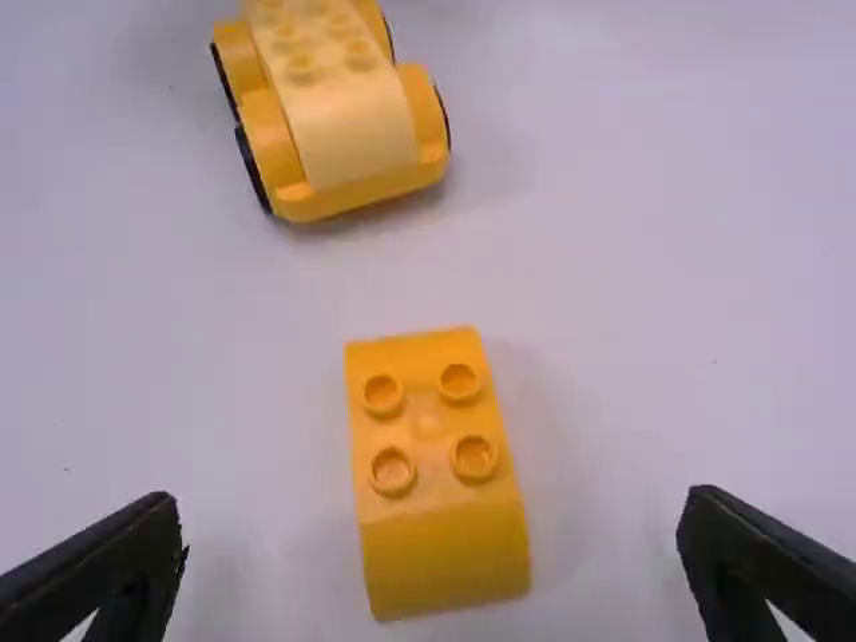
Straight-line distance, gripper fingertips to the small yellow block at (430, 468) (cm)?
1.1
